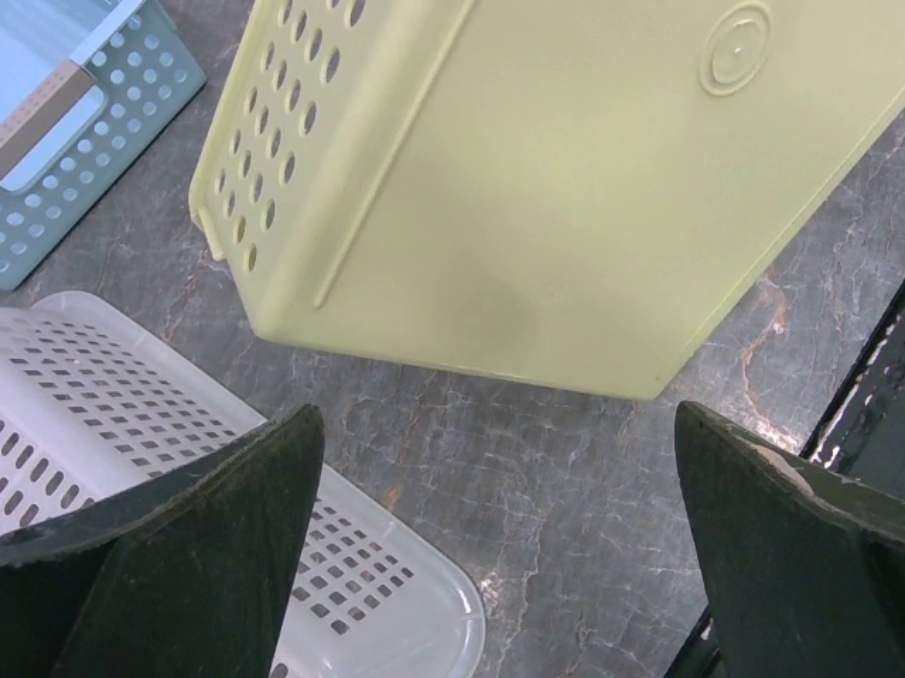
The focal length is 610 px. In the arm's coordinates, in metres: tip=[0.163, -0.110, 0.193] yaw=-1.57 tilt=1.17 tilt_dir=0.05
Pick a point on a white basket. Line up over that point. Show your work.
White basket: at (54, 408)
Where the gripper would land: (542, 472)
Offset right in the picture ≈ -0.207 m
Offset up in the picture ≈ 0.024 m
Picture right, in the arm's axes = (cos(yaw), sin(yaw)) = (cos(-1.57), sin(-1.57)) = (0.001, -1.000)
Picture up, in the arm's axes = (-sin(yaw), cos(yaw)) = (1.000, 0.001)
Move = offset right × picture right + offset up × picture up = -0.207 × (0.001, -1.000) + 0.024 × (1.000, 0.001) = (0.024, 0.207) m
New position = tip + move = (0.163, -0.110) + (0.024, 0.207) = (0.187, 0.097) m
Distance to move = √(0.024² + 0.207²) = 0.208 m
Lined up to begin with (within 0.02 m)? 0.208 ≥ 0.02, so no
